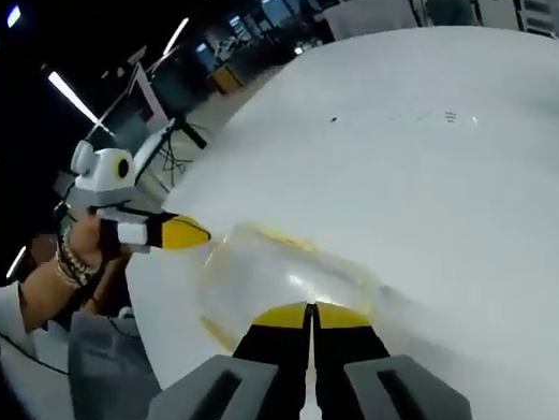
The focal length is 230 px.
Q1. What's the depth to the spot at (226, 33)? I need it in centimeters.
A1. 410.7 centimetres

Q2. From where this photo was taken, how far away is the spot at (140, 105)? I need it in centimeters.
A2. 71.2 centimetres

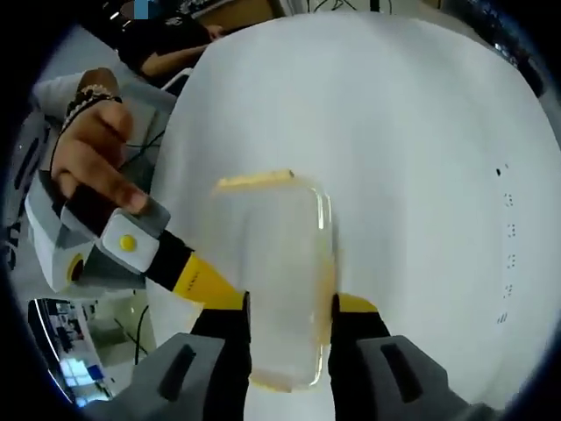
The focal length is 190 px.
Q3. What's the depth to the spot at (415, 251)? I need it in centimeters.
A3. 15.2 centimetres

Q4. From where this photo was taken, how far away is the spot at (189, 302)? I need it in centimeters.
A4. 22.0 centimetres

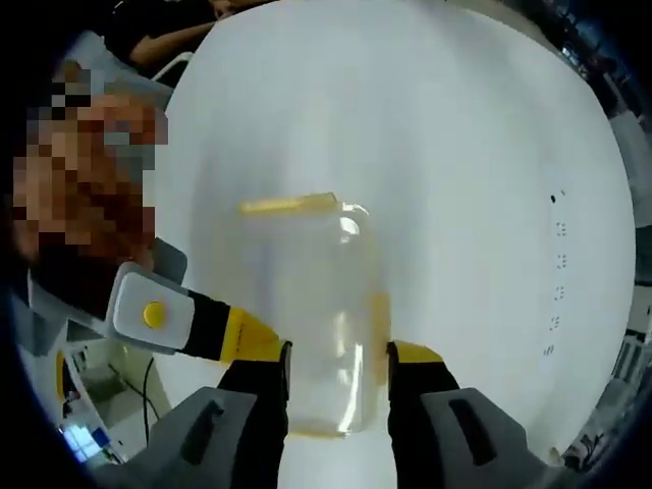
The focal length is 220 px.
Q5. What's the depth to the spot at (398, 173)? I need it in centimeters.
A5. 18.9 centimetres

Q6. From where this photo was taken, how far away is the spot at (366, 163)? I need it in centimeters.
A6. 19.3 centimetres

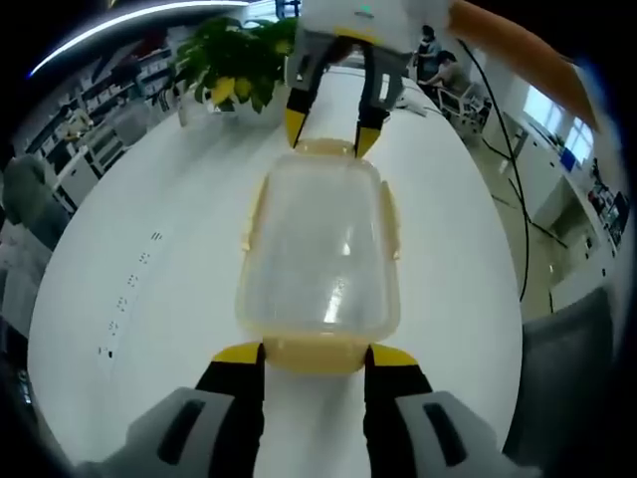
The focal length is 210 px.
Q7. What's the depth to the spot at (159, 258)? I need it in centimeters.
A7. 25.0 centimetres

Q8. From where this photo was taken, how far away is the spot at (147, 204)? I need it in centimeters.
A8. 31.9 centimetres

